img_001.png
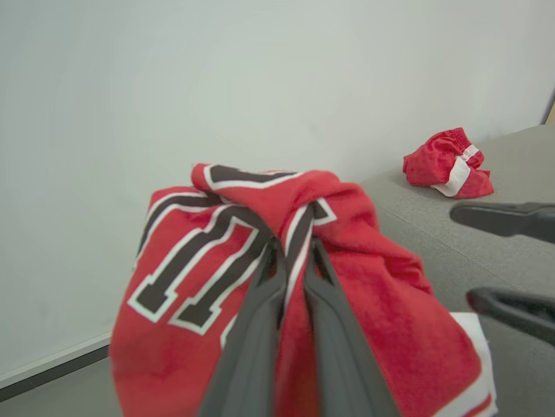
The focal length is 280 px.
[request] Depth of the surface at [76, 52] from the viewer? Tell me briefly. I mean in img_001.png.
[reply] About 16.5 inches from the camera.
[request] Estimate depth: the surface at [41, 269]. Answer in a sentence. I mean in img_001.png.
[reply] It's roughly 20.3 inches from the lens.
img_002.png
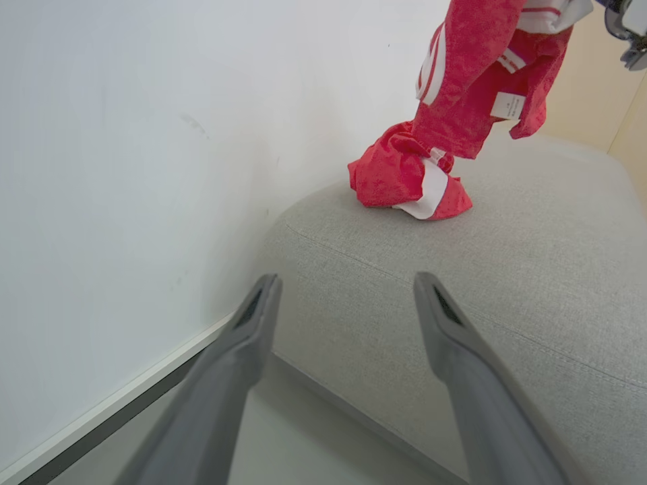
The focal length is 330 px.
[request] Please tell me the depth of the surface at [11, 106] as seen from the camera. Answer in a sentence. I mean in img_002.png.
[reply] It's about 12.0 inches away.
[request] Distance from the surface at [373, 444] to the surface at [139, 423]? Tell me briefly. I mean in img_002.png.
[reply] Close to 15.0 inches.
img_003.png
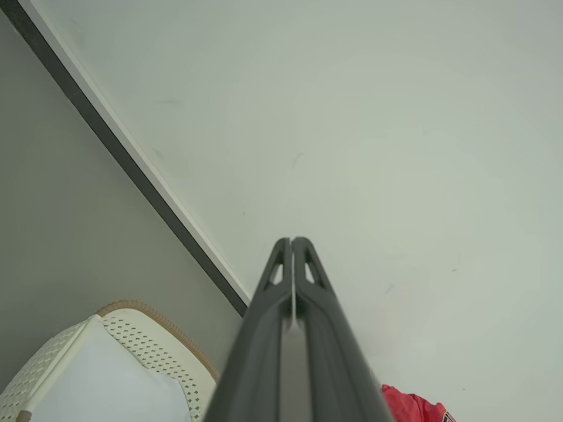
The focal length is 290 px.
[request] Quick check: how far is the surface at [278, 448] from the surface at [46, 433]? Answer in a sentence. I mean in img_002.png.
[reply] It comes to 12.6 inches.
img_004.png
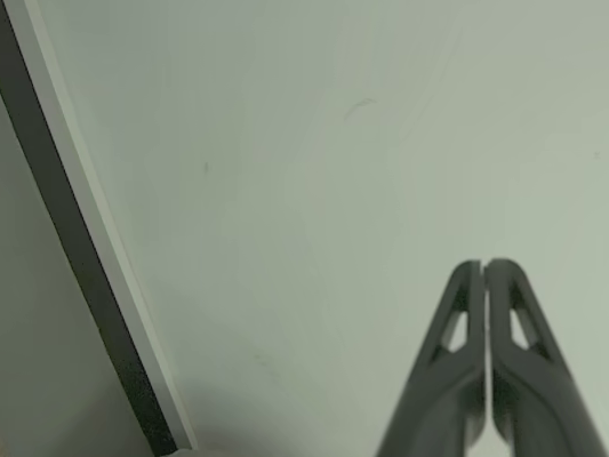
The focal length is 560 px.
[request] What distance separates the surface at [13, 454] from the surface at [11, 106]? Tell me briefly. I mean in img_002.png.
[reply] Close to 16.6 inches.
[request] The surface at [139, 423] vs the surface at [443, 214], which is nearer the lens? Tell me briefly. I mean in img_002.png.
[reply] Should be the surface at [443, 214].
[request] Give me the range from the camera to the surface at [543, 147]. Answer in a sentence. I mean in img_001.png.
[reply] It's 27.8 inches away.
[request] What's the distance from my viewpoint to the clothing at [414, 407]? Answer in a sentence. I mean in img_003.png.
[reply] The depth is 22.9 inches.
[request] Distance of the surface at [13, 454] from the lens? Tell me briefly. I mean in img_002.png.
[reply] Maybe 15.8 inches.
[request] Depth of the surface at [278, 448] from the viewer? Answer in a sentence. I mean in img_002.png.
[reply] That's 20.2 inches.
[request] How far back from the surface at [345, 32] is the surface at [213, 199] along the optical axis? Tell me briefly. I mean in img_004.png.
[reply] Just about 5.4 inches.
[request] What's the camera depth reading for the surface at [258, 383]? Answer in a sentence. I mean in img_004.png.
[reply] The depth is 32.1 inches.
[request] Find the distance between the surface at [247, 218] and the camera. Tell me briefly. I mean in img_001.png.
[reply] 4.3 inches.
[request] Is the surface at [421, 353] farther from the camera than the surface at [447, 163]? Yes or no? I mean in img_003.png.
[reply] yes
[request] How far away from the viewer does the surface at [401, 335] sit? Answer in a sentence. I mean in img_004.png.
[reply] It's 27.8 inches away.
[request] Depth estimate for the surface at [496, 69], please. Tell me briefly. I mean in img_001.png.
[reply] 37.0 inches from the camera.
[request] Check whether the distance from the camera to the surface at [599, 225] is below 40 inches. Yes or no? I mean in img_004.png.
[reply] yes
